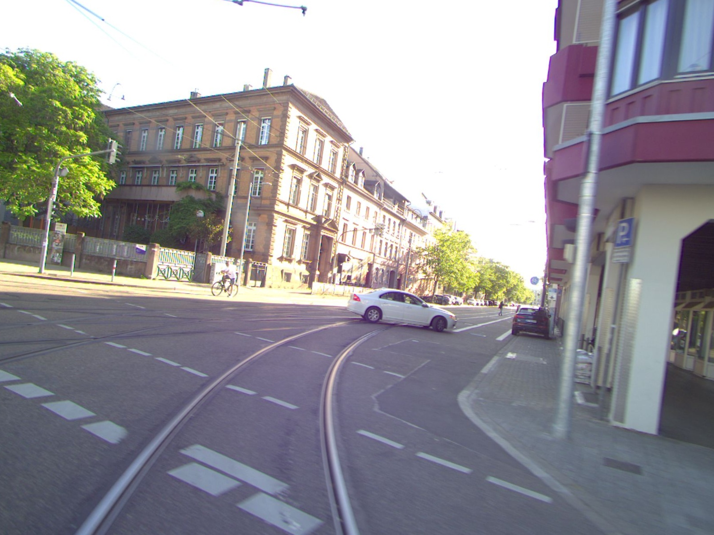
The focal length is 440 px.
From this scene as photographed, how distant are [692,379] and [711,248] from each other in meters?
7.22

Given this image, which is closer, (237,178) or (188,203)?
(188,203)

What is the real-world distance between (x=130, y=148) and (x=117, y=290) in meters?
34.7

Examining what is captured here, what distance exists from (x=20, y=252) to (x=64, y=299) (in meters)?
15.4

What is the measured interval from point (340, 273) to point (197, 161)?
56.6 feet

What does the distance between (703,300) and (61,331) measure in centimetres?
1960

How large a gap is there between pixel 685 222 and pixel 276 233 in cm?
3121

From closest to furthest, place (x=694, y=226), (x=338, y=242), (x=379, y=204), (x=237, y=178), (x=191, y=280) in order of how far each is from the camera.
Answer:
(x=694, y=226), (x=191, y=280), (x=237, y=178), (x=338, y=242), (x=379, y=204)

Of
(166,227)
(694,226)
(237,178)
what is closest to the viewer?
(694,226)

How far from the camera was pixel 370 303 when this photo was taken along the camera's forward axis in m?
18.3

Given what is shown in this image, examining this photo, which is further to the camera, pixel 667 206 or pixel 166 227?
pixel 166 227

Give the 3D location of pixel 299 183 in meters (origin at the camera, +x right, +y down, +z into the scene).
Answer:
(-5.01, -6.97, 38.08)

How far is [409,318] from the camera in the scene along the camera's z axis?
60.7 ft

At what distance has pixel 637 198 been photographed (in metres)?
7.26

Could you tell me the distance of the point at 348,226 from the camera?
4791cm

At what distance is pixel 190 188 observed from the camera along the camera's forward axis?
35.6 metres

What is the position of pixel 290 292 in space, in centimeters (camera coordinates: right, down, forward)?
(-502, 185, 3311)

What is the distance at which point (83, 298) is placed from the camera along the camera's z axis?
1227cm

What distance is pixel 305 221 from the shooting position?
3927 cm

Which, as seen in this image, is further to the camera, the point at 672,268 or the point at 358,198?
the point at 358,198

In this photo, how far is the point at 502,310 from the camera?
5555cm

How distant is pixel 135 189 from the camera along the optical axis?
39.4 metres

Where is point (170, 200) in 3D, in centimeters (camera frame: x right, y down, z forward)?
(-1614, -554, 3777)
